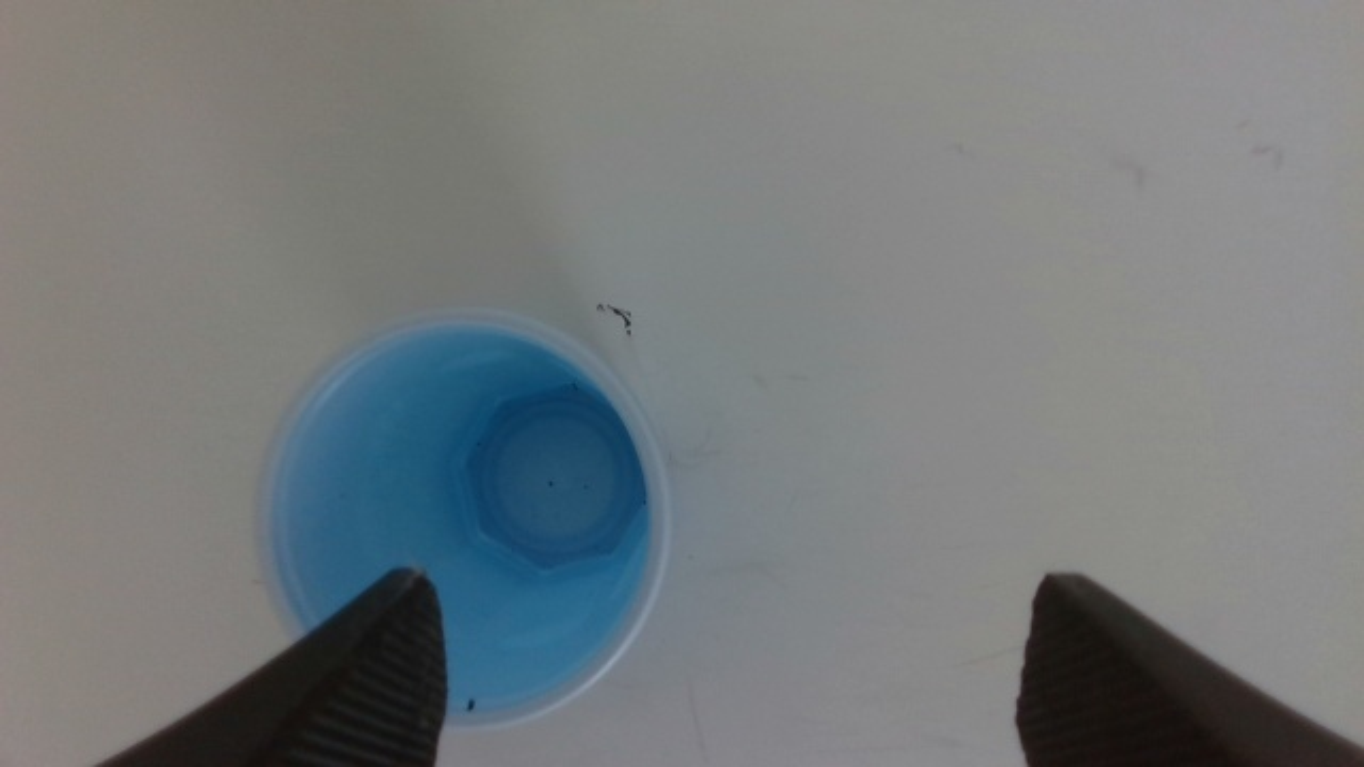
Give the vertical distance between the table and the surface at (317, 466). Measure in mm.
69
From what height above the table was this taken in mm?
237
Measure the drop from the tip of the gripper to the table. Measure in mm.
117
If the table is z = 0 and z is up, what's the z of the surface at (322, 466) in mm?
66
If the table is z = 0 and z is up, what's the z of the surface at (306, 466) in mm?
72
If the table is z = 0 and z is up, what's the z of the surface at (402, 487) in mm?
31
